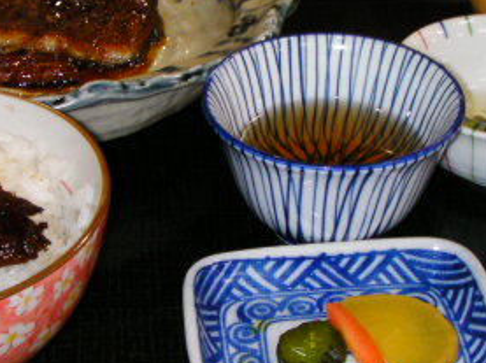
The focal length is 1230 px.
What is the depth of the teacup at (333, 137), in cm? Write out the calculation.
Edges: (204, 114), (464, 114)
Physical size ≈ 11.4 cm
Size in pixels = 464 - 204 = 260 px
Distance from the camera = focal length × physical size / size in pixels = 1230 × 11.4 / 260 = 53.9 cm
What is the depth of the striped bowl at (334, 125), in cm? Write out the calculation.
Edges: (205, 114), (464, 114)
Physical size ≈ 11.4 cm
Size in pixels = 464 - 205 = 259 px
Distance from the camera = focal length × physical size / size in pixels = 1230 × 11.4 / 259 = 54.1 cm
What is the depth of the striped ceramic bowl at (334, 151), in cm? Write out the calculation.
Edges: (204, 113), (464, 113)
Physical size ≈ 11.4 cm
Size in pixels = 464 - 204 = 260 px
Distance from the camera = focal length × physical size / size in pixels = 1230 × 11.4 / 260 = 53.9 cm
